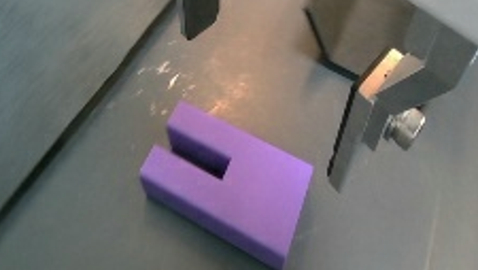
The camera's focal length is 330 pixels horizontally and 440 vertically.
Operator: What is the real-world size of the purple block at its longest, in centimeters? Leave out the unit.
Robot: 9.8
